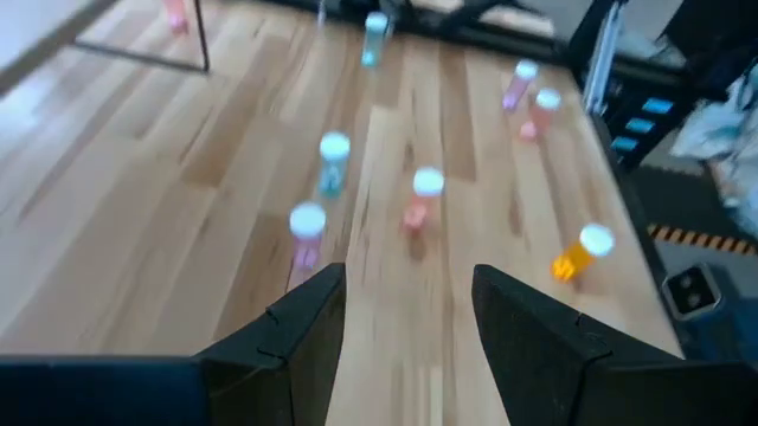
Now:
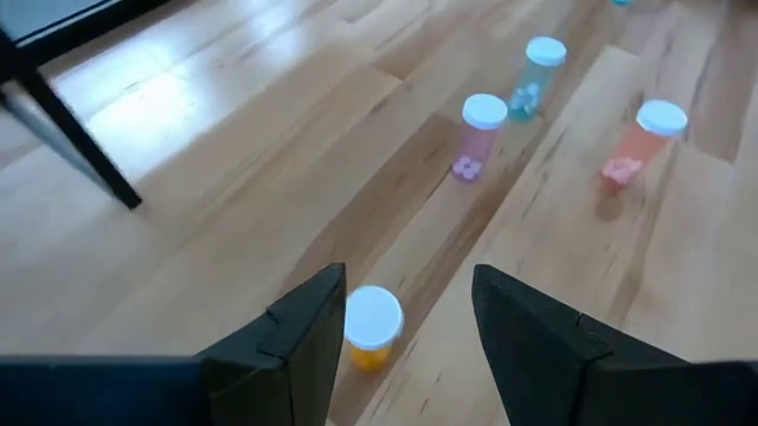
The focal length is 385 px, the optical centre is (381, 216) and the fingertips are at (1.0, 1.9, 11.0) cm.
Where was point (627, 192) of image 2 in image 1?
[424, 231]
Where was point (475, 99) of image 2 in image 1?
[298, 213]
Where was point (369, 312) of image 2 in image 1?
out of view
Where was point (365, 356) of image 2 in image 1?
out of view
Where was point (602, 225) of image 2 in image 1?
[418, 265]
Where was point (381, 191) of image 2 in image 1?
[242, 308]
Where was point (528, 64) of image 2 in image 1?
[324, 160]
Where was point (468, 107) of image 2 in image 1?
[294, 221]
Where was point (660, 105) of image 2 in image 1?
[425, 174]
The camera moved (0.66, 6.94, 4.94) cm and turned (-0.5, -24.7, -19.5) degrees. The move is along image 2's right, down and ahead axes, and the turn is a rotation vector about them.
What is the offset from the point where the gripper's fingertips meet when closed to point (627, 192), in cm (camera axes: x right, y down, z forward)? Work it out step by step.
Match in image 1: (424, 231)
Lens distortion: small
Without the rotation = (424, 231) rotated by (0.5, 24.7, 19.5) degrees = (600, 277)
Parallax in y = 277 - 192 = 85 px
Pixels from centre = 277 - 216 = 61 px
Depth = (focal length × move down - pixels from centre × move ahead) / parallax = (385 × 6.94 - 61 × 4.94) / 85 = (2671.9 - 301.34) / 85 = 2370.56 / 85 = 27.9 cm
Right of the camera ≈ 18.0 cm
Down from the camera ≈ -1.8 cm
Offset = (right, down, depth) - fingertips = (18.0, -1.8, 27.9) - (1.0, 1.9, 11.0) = (17.0, -3.7, 16.9) cm
Is that point where the fingertips would close? no
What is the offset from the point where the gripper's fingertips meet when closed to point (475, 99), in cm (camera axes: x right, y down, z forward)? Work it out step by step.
Match in image 1: (298, 213)
Lens distortion: small
Without the rotation = (298, 213) rotated by (0.5, 24.7, 19.5) degrees = (470, 210)
Parallax in y = 210 - 99 = 111 px
Pixels from centre = 210 - 216 = -6 px
Depth = (focal length × move down - pixels from centre × move ahead) / parallax = (385 × 6.94 - (-6) × 4.94) / 111 = (2671.9 - (-29.64)) / 111 = 2701.54 / 111 = 24.3 cm
Right of the camera = (x - centre x) × depth / focal length = (475 - 381) × 24.3 / 385 = 5.9 cm
Down from the camera = (y - centre y) × depth / focal length = (99 - 216) × 24.3 / 385 = -7.4 cm
Offset = (right, down, depth) - fingertips = (5.9, -7.4, 24.3) - (1.0, 1.9, 11.0) = (4.9, -9.3, 13.3) cm
Is that point where the fingertips would close? no
